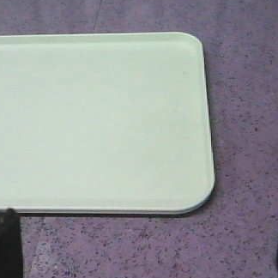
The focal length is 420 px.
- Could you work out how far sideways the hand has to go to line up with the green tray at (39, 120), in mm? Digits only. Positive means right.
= -106
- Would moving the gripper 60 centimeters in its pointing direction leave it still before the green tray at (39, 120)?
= No.
